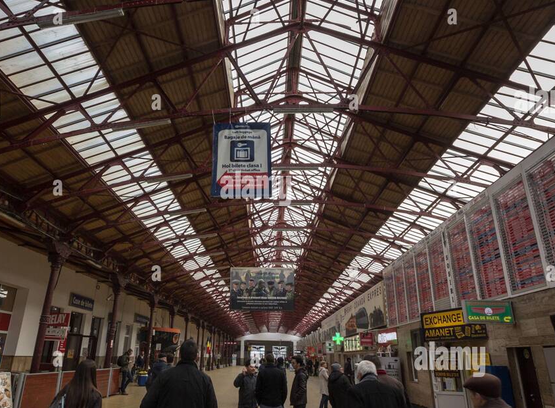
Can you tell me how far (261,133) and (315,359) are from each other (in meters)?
40.4

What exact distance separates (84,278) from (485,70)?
914 inches

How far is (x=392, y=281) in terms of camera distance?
20.9 m

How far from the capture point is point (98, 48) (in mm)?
9380

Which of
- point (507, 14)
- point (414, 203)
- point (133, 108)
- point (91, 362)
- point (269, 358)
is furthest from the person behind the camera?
point (414, 203)

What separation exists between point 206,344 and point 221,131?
45.8 metres

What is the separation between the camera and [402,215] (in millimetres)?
20242

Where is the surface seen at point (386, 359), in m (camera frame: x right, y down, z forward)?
(5.49, 7.90, 18.52)

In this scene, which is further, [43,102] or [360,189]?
[360,189]

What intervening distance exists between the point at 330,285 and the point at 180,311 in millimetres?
15679

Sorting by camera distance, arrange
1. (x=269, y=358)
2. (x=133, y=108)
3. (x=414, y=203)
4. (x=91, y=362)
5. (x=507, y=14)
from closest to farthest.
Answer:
1. (x=91, y=362)
2. (x=269, y=358)
3. (x=507, y=14)
4. (x=133, y=108)
5. (x=414, y=203)

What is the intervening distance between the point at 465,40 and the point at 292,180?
11.9m

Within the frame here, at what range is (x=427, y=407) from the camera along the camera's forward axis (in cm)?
1536

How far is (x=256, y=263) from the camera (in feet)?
118

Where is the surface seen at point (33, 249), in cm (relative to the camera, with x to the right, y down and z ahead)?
(-1238, 233, 1771)

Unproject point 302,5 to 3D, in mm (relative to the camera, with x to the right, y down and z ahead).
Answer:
(708, -5818, 11092)

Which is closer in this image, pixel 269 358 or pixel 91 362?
pixel 91 362

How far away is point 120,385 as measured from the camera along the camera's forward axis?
1878cm

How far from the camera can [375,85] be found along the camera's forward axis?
1263cm

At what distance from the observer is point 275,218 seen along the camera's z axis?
2799 cm

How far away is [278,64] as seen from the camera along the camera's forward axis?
13.7m

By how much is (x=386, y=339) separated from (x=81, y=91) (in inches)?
733

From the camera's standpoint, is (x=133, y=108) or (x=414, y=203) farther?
(x=414, y=203)
